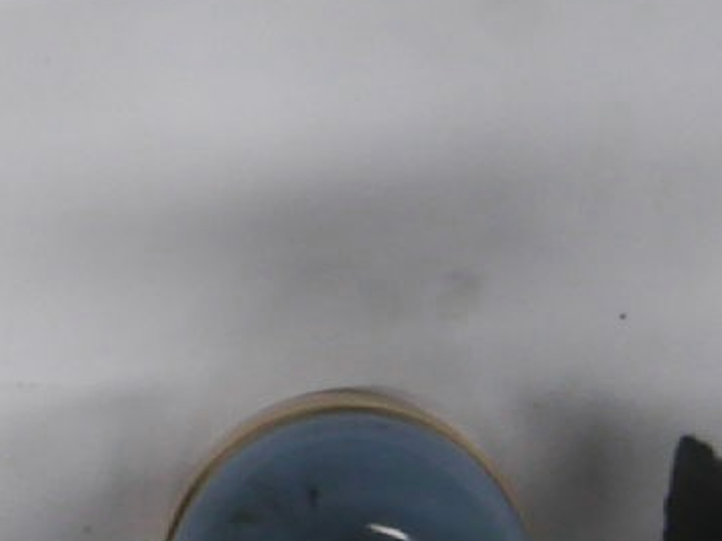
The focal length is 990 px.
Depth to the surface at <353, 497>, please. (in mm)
~144 mm.
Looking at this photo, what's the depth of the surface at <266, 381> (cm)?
~18 cm.
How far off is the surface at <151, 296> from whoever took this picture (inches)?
~7 in.
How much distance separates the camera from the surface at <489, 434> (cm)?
~18 cm.
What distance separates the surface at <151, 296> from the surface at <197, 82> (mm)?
~40 mm.
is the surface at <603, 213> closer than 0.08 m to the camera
No.
